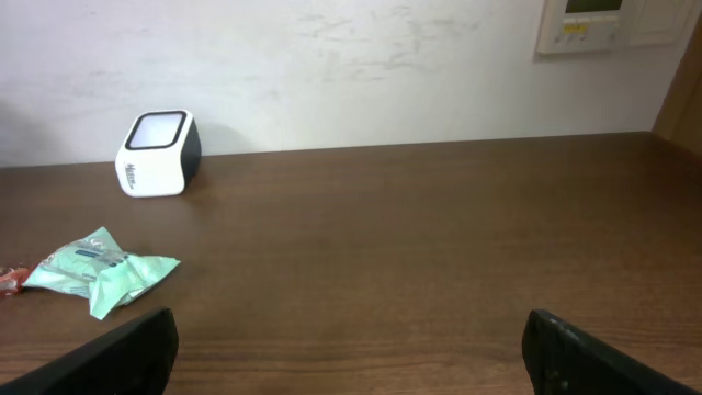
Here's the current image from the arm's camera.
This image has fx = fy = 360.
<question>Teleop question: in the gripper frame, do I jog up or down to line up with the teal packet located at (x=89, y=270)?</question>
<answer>Down.</answer>
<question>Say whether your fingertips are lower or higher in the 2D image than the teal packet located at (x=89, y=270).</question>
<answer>Lower.</answer>
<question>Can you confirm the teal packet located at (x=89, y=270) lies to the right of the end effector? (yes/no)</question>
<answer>No.</answer>
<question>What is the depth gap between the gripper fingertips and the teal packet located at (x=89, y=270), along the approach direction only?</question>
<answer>193 mm.</answer>
